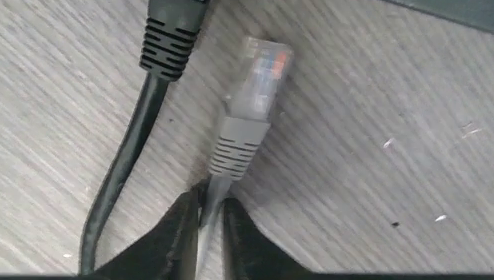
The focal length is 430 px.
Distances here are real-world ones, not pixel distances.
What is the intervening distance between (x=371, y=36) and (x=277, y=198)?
0.197 feet

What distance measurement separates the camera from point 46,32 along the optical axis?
0.12 metres

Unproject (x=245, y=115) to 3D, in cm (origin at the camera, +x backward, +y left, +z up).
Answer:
(-12.5, 0.1, 0.7)

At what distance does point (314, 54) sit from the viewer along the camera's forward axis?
121mm

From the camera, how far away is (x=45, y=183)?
0.15 meters

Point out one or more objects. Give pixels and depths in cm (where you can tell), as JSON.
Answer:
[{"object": "grey plug", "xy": [258, 80], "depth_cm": 12.0}, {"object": "grey cable", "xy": [212, 190]}]

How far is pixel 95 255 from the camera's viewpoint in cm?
16.6

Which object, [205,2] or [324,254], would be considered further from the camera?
[324,254]

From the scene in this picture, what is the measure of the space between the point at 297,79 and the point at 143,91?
4.3cm

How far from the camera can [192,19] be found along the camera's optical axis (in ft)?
0.34

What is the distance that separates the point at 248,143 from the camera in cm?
12.9

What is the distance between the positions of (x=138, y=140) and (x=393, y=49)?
0.07 meters

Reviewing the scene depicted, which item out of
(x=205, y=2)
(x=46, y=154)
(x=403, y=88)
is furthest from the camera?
(x=46, y=154)

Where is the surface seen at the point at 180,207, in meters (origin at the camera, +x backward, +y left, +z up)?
(-0.127, 0.020, -0.020)

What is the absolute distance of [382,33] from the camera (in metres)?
0.12

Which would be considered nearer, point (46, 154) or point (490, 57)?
point (490, 57)

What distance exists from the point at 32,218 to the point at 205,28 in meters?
0.10

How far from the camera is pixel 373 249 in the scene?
0.505 feet
